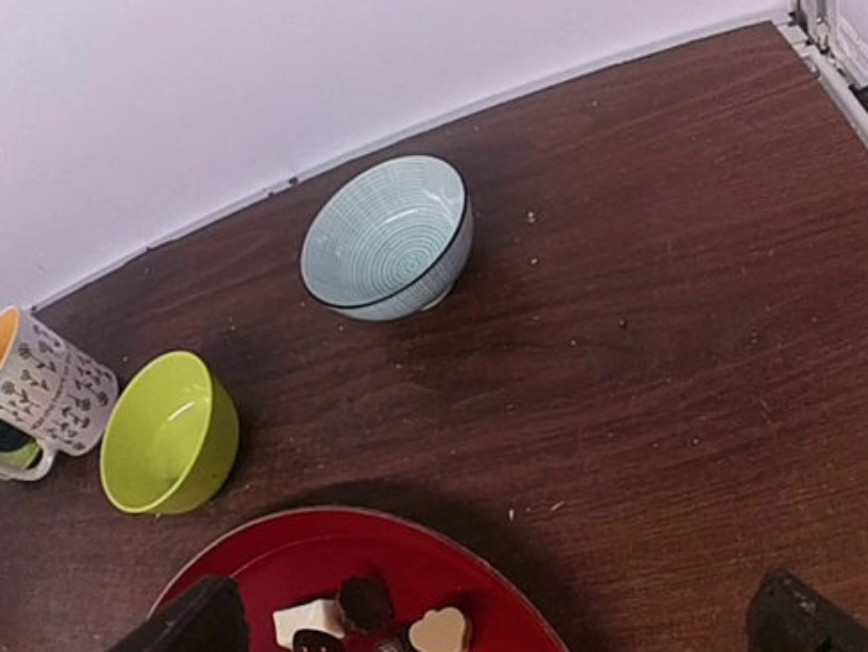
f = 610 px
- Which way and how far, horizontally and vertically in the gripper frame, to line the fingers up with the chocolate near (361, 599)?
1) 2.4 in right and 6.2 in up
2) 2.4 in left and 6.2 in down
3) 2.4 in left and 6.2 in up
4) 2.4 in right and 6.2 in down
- 2
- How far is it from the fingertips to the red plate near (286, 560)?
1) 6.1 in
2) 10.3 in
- 2
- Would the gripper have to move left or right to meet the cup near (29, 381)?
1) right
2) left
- 2
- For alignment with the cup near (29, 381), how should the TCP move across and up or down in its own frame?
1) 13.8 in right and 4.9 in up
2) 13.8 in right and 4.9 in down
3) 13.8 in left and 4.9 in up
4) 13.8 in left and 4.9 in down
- 4
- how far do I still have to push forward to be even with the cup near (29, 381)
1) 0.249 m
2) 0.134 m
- 1
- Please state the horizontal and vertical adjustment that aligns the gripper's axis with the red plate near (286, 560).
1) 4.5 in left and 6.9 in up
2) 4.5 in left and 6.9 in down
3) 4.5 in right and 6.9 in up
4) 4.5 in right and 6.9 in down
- 2
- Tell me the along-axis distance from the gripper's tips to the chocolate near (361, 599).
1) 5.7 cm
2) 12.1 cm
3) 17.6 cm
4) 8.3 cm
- 2
